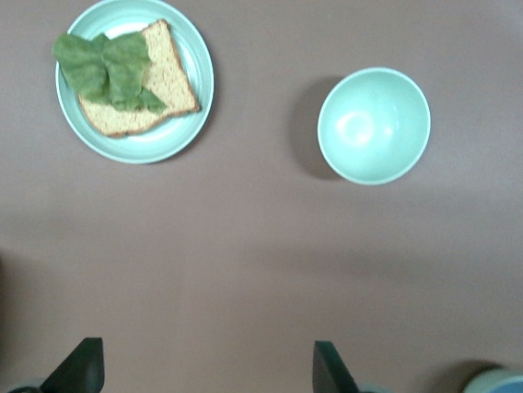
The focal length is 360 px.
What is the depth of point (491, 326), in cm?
53.2
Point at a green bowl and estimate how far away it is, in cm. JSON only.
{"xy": [374, 119], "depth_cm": 46.3}
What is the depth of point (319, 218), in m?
0.502
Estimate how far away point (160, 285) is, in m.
0.523
